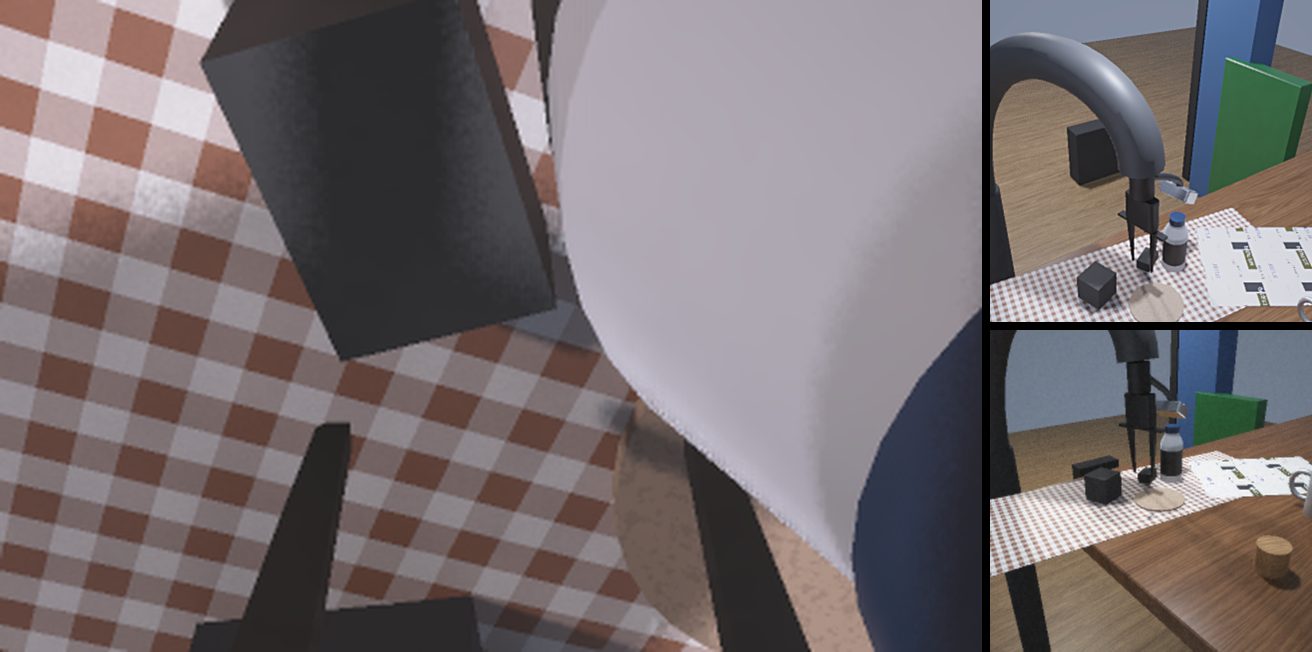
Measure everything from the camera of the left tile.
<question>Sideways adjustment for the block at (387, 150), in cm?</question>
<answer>1.4 cm to the left.</answer>
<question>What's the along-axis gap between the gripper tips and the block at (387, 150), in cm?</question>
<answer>Roughly 0.5 cm ahead of the tips.</answer>
